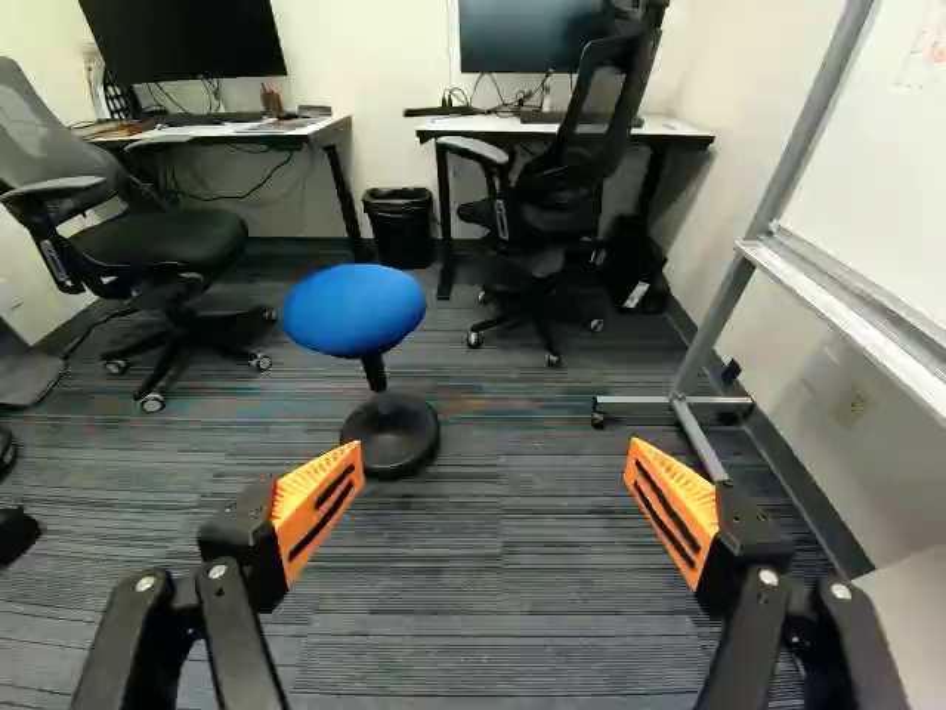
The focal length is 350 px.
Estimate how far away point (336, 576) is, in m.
0.903
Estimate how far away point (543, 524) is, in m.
1.010
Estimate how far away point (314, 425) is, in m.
1.268
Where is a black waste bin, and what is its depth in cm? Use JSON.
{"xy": [401, 227], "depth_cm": 198.8}
